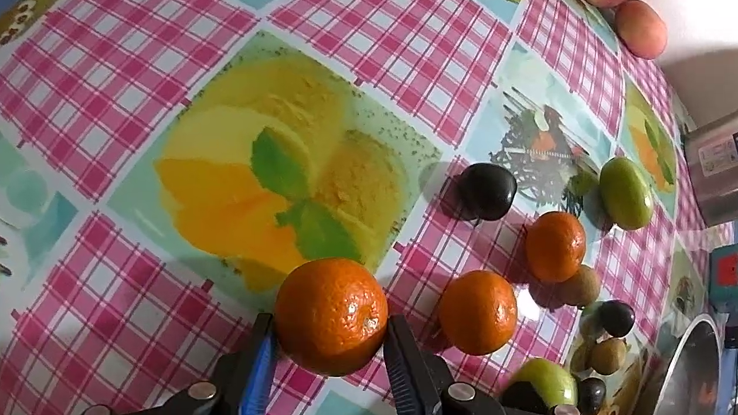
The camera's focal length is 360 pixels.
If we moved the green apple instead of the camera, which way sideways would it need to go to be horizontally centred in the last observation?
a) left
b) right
a
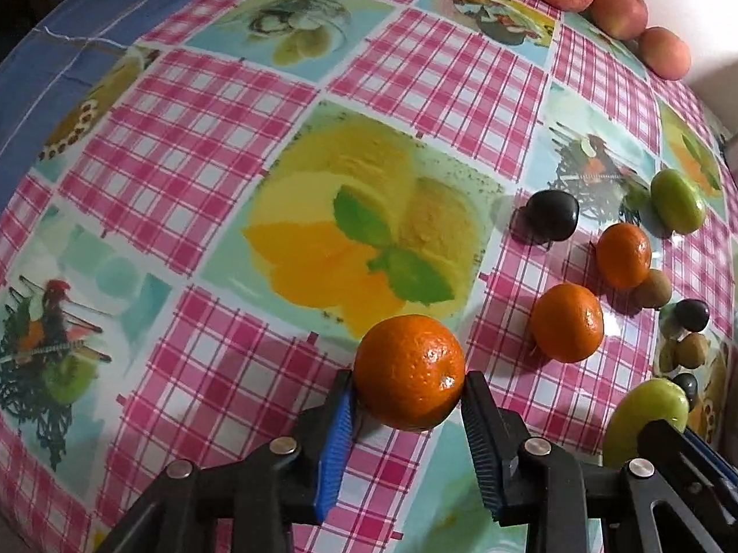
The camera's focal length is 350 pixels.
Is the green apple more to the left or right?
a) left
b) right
b
